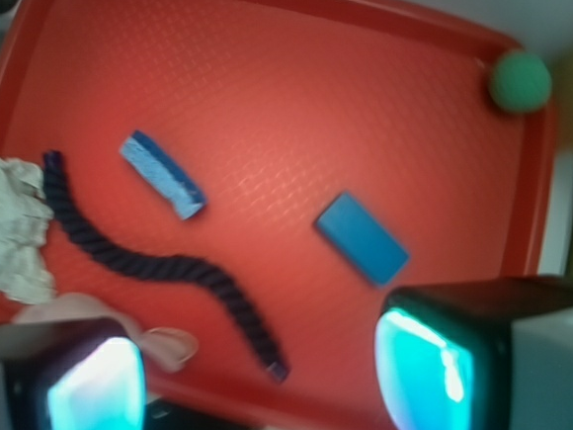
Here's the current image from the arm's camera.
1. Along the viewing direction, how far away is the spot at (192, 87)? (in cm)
23.2
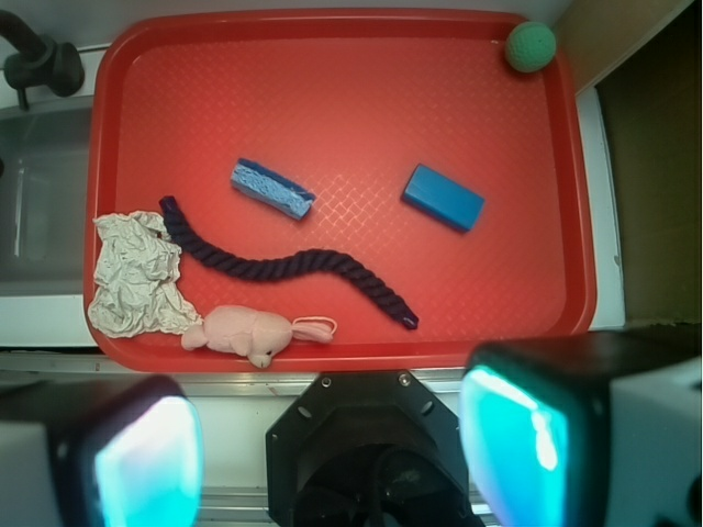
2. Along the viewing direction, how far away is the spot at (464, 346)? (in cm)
29.1
